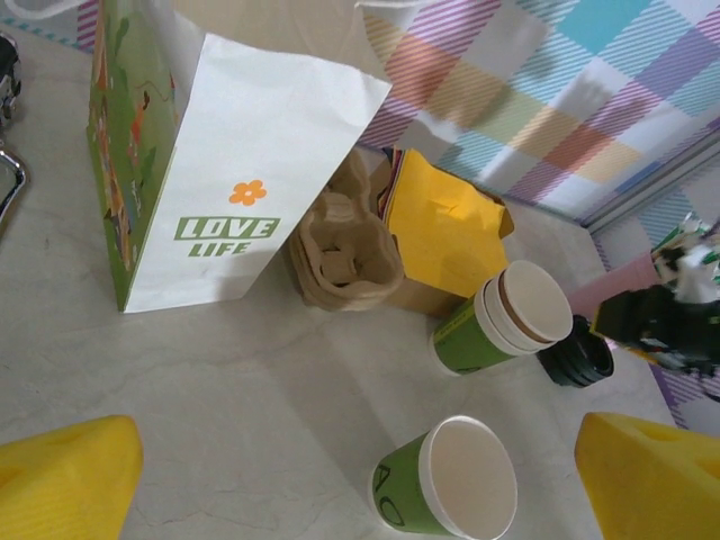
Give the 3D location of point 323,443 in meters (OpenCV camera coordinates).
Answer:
(-0.028, 0.157, 0.402)

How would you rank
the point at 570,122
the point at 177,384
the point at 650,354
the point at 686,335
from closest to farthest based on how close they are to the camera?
the point at 177,384 < the point at 686,335 < the point at 650,354 < the point at 570,122

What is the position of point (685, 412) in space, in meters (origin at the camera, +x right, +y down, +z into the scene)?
(0.571, 0.242, 0.752)

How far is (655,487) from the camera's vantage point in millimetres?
70

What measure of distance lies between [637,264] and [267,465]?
55.0cm

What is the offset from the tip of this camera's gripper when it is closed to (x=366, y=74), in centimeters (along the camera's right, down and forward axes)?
(0.6, -14.4, 15.0)

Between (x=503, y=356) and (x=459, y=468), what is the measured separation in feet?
0.450

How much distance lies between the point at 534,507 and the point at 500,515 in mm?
193

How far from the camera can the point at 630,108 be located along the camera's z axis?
2.284 feet

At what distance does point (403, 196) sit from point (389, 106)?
157mm

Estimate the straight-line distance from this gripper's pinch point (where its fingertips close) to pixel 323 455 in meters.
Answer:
0.332

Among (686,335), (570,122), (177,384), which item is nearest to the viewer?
(177,384)

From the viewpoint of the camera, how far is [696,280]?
449mm

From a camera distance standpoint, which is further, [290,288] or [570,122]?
[570,122]

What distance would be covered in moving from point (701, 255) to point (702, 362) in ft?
0.396

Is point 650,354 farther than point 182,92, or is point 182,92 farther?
point 650,354

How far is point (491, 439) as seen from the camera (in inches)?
14.22

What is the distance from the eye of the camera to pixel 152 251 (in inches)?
12.02

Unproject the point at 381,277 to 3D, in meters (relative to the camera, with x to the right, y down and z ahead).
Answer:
(0.029, 0.006, 0.463)

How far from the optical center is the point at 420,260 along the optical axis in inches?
21.34

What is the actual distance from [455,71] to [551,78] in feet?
0.487

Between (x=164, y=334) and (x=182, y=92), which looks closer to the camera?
(x=182, y=92)

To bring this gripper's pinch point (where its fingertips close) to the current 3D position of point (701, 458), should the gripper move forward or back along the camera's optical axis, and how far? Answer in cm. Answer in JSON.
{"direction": "back", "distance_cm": 2.3}

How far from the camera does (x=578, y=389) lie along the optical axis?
0.625m

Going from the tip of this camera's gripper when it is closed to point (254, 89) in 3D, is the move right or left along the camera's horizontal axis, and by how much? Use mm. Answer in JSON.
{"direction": "left", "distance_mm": 50}

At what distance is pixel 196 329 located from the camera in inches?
15.65

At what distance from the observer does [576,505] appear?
0.513 metres
